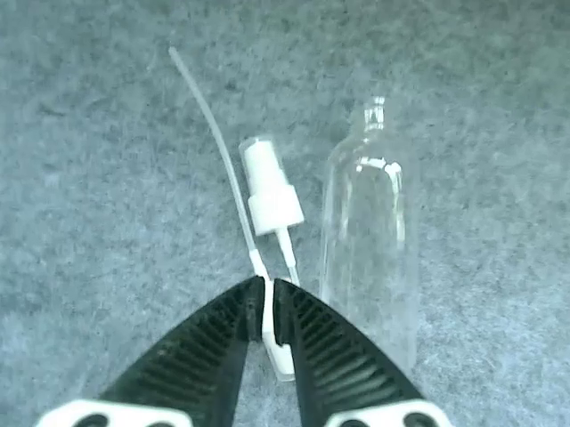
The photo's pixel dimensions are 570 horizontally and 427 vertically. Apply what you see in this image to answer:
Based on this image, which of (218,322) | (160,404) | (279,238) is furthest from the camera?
(279,238)

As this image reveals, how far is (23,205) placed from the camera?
0.189 metres

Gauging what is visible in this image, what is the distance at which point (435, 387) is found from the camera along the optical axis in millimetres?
193

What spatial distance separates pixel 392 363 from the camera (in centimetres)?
9.0

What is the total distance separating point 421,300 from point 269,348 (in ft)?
0.250

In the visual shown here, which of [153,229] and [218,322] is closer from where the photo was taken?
[218,322]

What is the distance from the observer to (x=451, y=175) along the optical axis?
0.645ft

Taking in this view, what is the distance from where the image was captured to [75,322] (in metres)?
0.188

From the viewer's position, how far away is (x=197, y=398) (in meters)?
0.080

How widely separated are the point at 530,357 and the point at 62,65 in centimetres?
26.5

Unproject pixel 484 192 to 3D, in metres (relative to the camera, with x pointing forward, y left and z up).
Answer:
(0.197, -0.093, 0.010)

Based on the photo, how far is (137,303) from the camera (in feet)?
0.622

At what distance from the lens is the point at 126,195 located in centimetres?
19.1

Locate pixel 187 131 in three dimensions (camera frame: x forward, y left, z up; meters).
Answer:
(0.193, 0.052, 0.040)

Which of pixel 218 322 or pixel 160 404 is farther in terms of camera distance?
pixel 218 322

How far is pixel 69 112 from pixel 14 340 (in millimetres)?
110

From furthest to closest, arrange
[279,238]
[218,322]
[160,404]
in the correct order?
[279,238], [218,322], [160,404]

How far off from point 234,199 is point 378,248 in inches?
2.88

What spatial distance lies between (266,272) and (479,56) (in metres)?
0.149

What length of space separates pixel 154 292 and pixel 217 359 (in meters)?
0.110

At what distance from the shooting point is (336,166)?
19.5 centimetres

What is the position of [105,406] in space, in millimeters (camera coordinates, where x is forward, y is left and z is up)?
(73, 34, -35)
